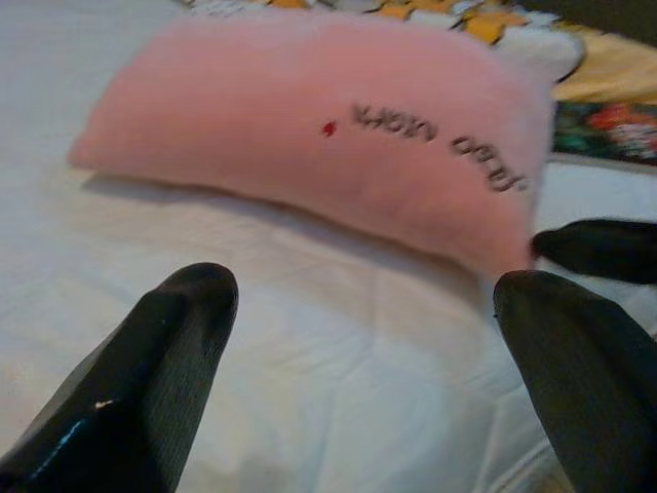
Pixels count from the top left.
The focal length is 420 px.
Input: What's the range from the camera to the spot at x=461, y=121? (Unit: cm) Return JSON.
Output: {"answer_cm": 28}
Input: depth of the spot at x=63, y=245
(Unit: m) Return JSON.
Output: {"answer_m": 0.31}
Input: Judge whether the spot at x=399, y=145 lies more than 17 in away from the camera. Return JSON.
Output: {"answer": false}
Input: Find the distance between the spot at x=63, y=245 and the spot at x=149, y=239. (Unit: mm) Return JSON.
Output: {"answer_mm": 61}
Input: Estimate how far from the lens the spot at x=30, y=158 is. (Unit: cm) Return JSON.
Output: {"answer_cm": 39}
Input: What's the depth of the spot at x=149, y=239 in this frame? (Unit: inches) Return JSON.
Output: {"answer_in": 13}
